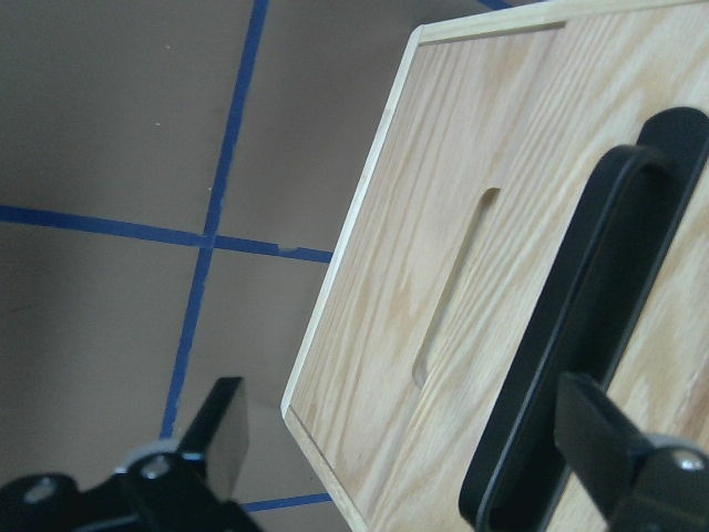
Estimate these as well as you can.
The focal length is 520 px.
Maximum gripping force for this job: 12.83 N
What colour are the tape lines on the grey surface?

Blue

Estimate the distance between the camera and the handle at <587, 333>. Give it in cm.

Roughly 20.2 centimetres.

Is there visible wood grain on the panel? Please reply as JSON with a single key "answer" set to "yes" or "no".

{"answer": "yes"}

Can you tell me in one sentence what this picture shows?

A gripper's dark fingers are over a pale wooden panel with a long black handle and a narrow groove, with a grey surface marked with tape lines beside it.

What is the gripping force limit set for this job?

12.83 N

